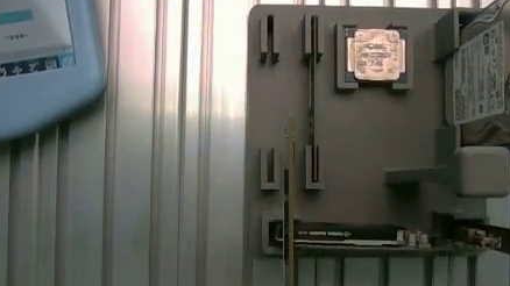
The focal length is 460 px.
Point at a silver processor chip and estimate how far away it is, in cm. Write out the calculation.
Location: (377, 52)
Endpoints: (348, 55), (404, 55)
Apparent span = 404 − 348 = 56 px
Physical span ≈ 4.7 cm
Depth = focal length × physical span / apparent span = 460 × 4.7 / 56 = 38.6 cm
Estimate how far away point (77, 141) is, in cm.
38.7
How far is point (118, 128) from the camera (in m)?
0.389
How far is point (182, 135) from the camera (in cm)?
39.2
